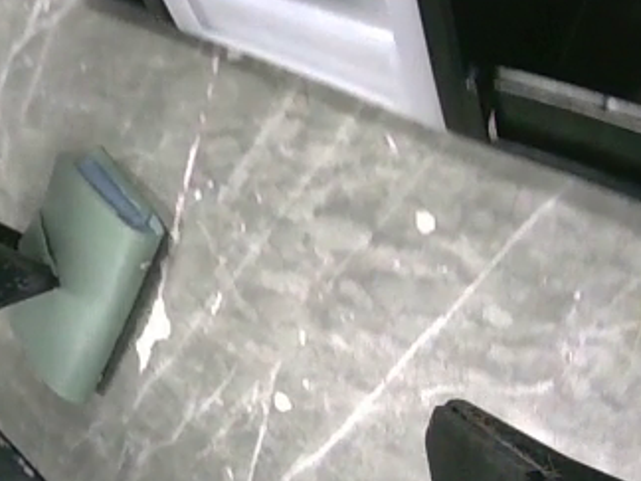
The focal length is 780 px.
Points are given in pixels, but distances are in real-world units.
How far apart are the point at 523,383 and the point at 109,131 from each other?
0.755 feet

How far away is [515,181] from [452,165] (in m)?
0.023

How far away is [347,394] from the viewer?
11.37 inches

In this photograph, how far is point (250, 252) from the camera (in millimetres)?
318

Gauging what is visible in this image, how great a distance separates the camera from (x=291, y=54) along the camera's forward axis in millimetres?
259

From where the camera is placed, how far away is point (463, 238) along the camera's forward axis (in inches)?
10.24

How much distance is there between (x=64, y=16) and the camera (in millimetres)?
397

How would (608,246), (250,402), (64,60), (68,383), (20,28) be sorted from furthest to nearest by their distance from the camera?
(20,28), (64,60), (68,383), (250,402), (608,246)

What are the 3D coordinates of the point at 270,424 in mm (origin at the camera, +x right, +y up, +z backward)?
(-21, -75, -313)

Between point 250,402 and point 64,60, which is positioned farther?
point 64,60

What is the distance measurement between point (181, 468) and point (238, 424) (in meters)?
0.046

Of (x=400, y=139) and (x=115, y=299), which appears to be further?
(x=115, y=299)

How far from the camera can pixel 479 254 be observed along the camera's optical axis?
25.6 centimetres

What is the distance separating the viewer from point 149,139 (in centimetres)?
35.6

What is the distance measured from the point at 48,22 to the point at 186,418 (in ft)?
0.725

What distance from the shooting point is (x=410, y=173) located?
0.272 metres

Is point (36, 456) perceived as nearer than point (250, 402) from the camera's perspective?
No

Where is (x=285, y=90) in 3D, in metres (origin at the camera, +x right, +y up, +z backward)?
(-0.014, 0.057, -0.306)

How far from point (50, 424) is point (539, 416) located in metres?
0.280

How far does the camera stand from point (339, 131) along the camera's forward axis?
290 mm

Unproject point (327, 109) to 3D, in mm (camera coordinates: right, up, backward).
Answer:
(2, 47, -293)

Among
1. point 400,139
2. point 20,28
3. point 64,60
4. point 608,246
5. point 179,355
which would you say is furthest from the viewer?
point 20,28

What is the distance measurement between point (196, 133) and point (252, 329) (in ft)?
0.290
